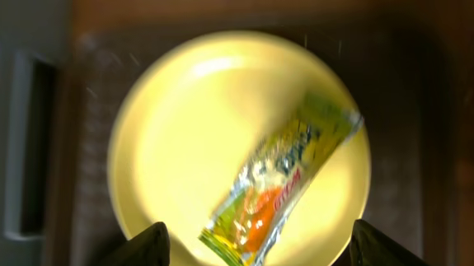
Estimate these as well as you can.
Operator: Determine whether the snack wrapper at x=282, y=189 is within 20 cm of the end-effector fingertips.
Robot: Yep
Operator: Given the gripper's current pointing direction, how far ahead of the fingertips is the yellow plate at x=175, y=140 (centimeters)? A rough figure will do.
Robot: 12 cm
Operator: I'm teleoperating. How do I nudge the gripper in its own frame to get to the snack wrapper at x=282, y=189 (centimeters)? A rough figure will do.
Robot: 2 cm right, then 3 cm down, then 8 cm forward
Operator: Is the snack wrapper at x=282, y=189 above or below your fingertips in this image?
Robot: Above
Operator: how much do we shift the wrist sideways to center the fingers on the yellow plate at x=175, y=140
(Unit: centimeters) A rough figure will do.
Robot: 6 cm left
